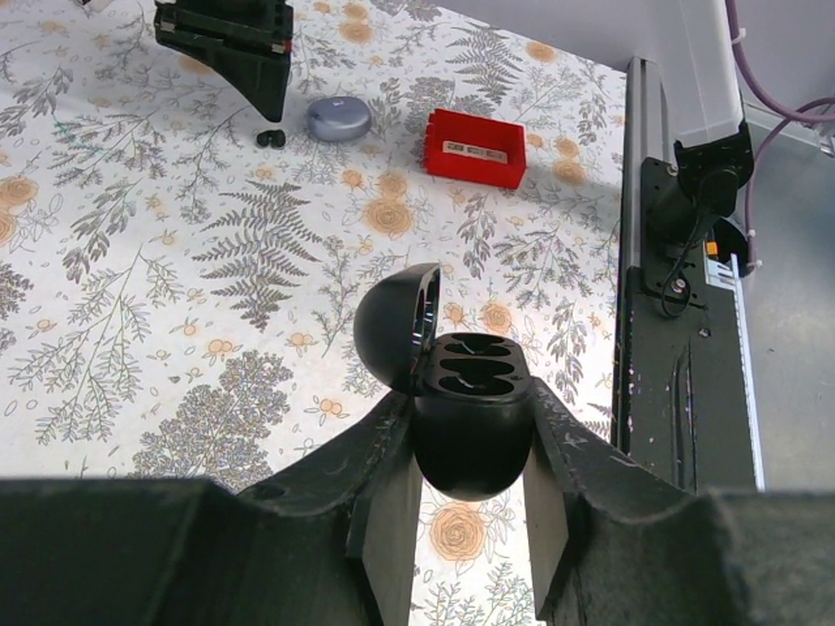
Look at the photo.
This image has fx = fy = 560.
the grey-blue rounded charging case seen at (341, 118) est. width ... 6.1 centimeters.
camera depth of the grey-blue rounded charging case seen at (341, 118) ... 54.8 centimeters.
the red box seen at (475, 153) depth estimate ... 60.3 centimeters.
